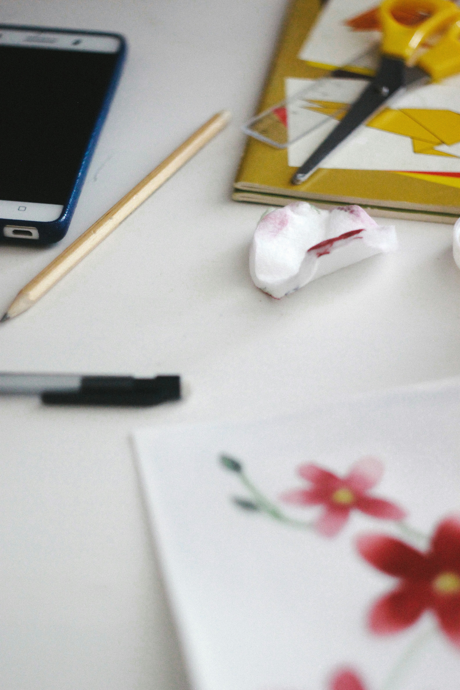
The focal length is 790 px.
Compute the depth of the black scissor blade at x=359, y=111 in camera coordinates. I need it in cm. Reply in plain English.
Answer: Close to 34.7 centimeters.
Can you estimate how far the black pen cap at x=118, y=392 is from the crumpled tissue at x=312, y=244? I need it in cm. Reply in plain English.
Answer: 9.3 centimeters or so.
distance the black scissor blade at x=359, y=111 and pixel x=124, y=19
I need it in cm. Reply in plain English.
Answer: I'd say 15.6 centimeters.
What's the z-distance of the crumpled tissue at x=312, y=244 from the camera? I need it in cm. Reply in plain English.
Answer: Its depth is about 29.7 centimeters.
So which is further, the black pen cap or pixel x=124, y=19? Reply in plain English.
Answer: The farther one is pixel x=124, y=19.
Relative to the camera, is pixel x=17, y=278 farther off than pixel x=368, y=107? Yes or no?
Answer: No
